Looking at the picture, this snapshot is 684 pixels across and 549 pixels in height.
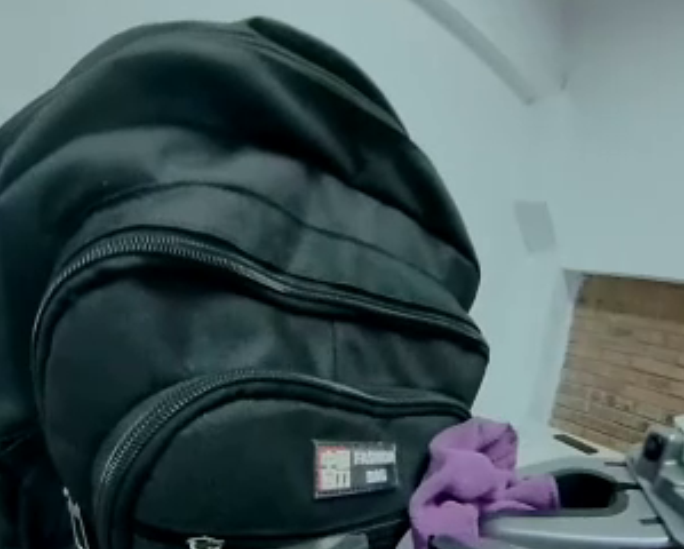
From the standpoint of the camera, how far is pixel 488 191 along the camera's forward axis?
4.072ft

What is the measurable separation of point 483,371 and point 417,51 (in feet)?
3.738

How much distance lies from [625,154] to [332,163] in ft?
5.017

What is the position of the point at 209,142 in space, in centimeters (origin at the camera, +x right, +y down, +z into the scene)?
(-5.6, -5.7, 14.8)

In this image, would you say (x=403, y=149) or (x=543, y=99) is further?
(x=543, y=99)

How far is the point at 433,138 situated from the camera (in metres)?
1.087

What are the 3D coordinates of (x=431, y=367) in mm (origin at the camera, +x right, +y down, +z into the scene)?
(52, 54, 194)

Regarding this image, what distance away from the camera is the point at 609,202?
116.4 cm

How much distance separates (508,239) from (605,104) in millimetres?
774

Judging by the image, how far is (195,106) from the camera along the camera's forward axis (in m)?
0.142

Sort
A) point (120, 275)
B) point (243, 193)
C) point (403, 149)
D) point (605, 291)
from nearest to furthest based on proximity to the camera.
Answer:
point (120, 275)
point (243, 193)
point (403, 149)
point (605, 291)

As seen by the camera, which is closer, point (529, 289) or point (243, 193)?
point (243, 193)

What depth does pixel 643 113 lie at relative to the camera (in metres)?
1.089

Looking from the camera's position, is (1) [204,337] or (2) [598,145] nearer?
(1) [204,337]

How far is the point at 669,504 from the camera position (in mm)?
103

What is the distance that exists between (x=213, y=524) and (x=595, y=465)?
227mm

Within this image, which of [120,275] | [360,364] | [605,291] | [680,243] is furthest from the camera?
[605,291]

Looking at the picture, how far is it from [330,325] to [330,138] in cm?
9.9

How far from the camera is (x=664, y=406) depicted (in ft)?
2.955

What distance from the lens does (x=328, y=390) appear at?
0.144 metres

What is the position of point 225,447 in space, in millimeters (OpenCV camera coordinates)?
(-41, 56, 105)

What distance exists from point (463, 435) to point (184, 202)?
173mm

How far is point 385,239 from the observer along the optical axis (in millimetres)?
206
